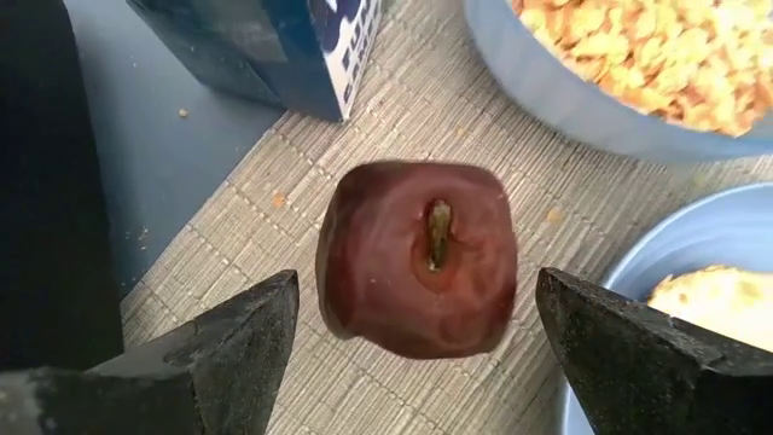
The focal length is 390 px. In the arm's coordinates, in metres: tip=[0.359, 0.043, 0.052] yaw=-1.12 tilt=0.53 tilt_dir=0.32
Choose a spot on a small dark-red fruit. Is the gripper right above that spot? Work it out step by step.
Small dark-red fruit: at (416, 261)
Spot straight below the gripper: (424, 289)
Gap right in the image: about -0.003 m
Gap up in the image: about 0.008 m
Image right, in the arm's axes = (cos(yaw), sin(yaw)) = (cos(-1.12), sin(-1.12)) = (0.436, -0.900)
Image up, in the arm's axes = (-sin(yaw), cos(yaw)) = (0.900, 0.436)
Move = gap right * image right + gap up * image up = -0.003 * (0.436, -0.900) + 0.008 * (0.900, 0.436) = (0.006, 0.006) m
Goal = tip + move = (0.359, 0.043) + (0.006, 0.006) = (0.365, 0.049) m
Distance to move = sqrt(0.006^2 + 0.006^2) = 0.008 m
Lined up (within 0.02 m)? 0.008 < 0.02, so yes
